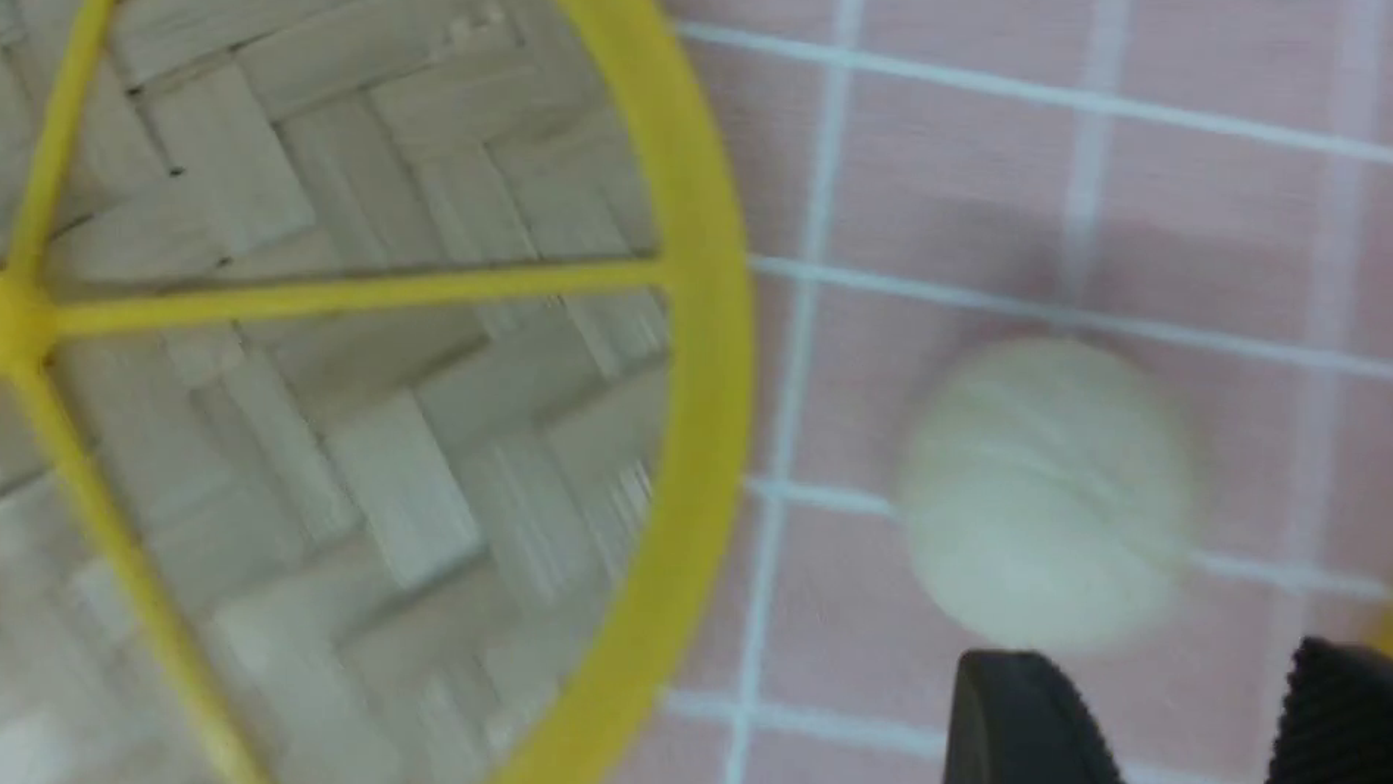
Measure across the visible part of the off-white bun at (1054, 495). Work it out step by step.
True size ≈ 4.5 cm
Endpoints: (901, 474), (1197, 516)
Size in pixels = √((1197 − 901)² + (516 − 474)²) = 299 px
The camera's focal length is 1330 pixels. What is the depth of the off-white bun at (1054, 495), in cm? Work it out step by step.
Distance = focal length × true size ÷ size in pixels = 1330 × 4.5 ÷ 299 = 20.0 cm
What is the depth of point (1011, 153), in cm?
23.4
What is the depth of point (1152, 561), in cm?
19.9
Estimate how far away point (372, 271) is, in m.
0.20
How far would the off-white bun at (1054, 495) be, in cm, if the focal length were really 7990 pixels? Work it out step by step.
Distance = focal length × true size ÷ size in pixels = 7990 × 4.5 ÷ 299 = 120.3 cm
